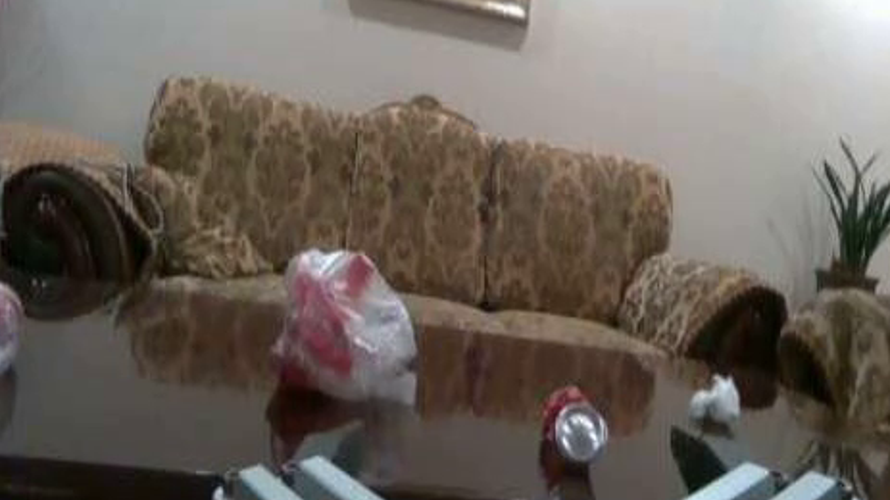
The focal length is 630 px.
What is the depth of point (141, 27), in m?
2.540
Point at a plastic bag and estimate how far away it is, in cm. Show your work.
Pixel: (346, 345)
Opposite edges: (285, 320), (412, 331)
Apparent span = √((412 − 285)² + (331 − 320)²) = 127 px
Physical span ≈ 16.2 cm
Distance = focal length × physical span / apparent span = 630 × 16.2 / 127 = 80.4 cm
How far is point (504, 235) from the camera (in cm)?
245.2
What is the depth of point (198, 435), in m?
0.634
